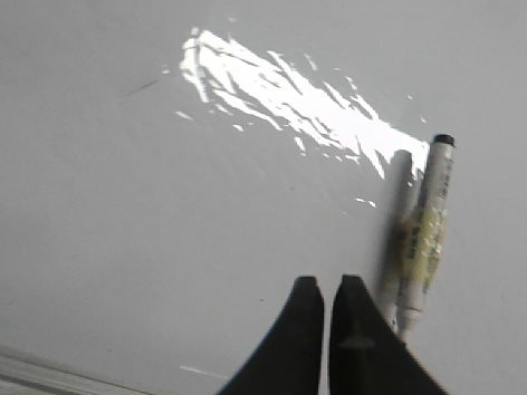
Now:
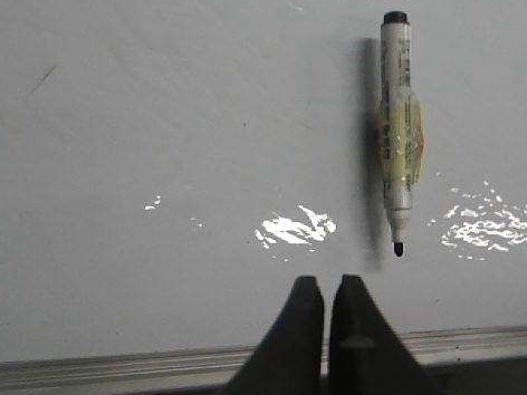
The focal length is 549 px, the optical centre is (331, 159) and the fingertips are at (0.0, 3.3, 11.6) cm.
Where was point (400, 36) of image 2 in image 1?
[446, 154]
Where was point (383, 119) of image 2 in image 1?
[414, 222]
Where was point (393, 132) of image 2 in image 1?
[423, 233]
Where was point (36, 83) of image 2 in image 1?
[134, 88]
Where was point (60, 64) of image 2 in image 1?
[159, 82]
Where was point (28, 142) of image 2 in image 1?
[106, 134]
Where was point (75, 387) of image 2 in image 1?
out of view
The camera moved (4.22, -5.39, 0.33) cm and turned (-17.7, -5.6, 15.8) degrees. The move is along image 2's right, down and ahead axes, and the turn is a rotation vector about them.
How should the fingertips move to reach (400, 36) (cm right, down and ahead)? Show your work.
Match in image 1: (446, 154)
Lens distortion: small
Corrected for the turn = (446, 154) rotated by (17.7, 5.6, -15.8) degrees = (481, -65)
Shift in y = -65 - 36 = -101 px
Pixels from centre = -65 - 159 = -224 px
Depth = (focal length * move down - pixels from centre * move ahead) / shift = (549 * (-5.39) - (-224) * 0.33) / (-101) = (-2959.11 - (-73.92)) / (-101) = -2885.19 / (-101) = 28.6 cm
Right of the camera = (x - centre x) * depth / focal length = (400 - 331) * 28.6 / 549 = 3.6 cm
Down from the camera = (y - centre y) * depth / focal length = (36 - 159) * 28.6 / 549 = -6.4 cm
From the fingertips = (right, down, depth) - fingertips = (3.6, -6.4, 28.6) - (0.0, 3.3, 11.6) = (3.6, -9.7, 17.0) cm
If I closed now, would that point be between the fingertips? no
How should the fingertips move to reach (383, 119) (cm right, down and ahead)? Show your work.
Match in image 1: (414, 222)
Lens distortion: small
Corrected for the turn = (414, 222) rotated by (17.7, 5.6, -15.8) degrees = (463, 18)
Shift in y = 18 - 119 = -101 px
Pixels from centre = 18 - 159 = -141 px
Depth = (focal length * move down - pixels from centre * move ahead) / shift = (549 * (-5.39) - (-141) * 0.33) / (-101) = (-2959.11 - (-46.53)) / (-101) = -2912.58 / (-101) = 28.8 cm
Right of the camera = (x - centre x) * depth / focal length = (383 - 331) * 28.8 / 549 = 2.7 cm
Down from the camera = (y - centre y) * depth / focal length = (119 - 159) * 28.8 / 549 = -2.1 cm
From the fingertips = (right, down, depth) - fingertips = (2.7, -2.1, 28.8) - (0.0, 3.3, 11.6) = (2.7, -5.4, 17.2) cm
If I closed now, would that point be between the fingertips? no
